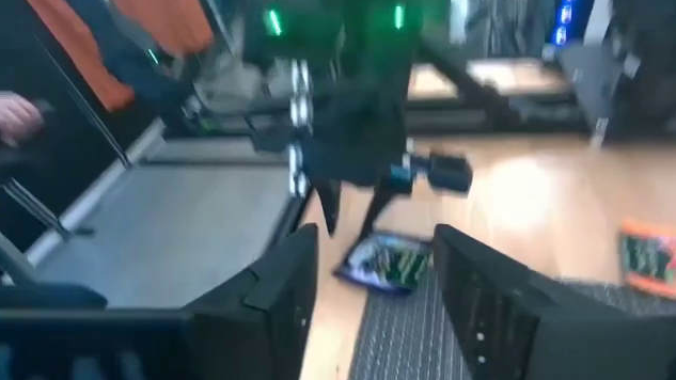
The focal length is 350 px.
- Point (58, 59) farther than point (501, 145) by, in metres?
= 1.29
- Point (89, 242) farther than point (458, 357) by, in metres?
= 1.35
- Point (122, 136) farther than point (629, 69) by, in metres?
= 1.70
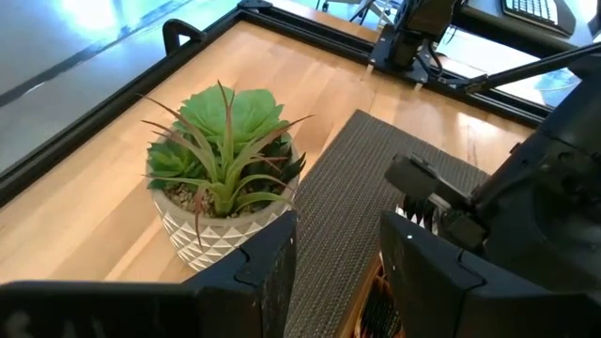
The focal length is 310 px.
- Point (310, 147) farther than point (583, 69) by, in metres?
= 0.27
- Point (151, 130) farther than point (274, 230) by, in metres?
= 0.35
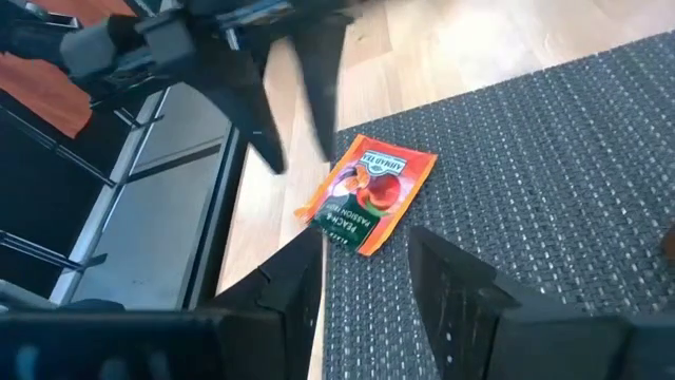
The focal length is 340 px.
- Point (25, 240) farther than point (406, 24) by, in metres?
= 1.22
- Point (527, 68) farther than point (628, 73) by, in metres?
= 0.03
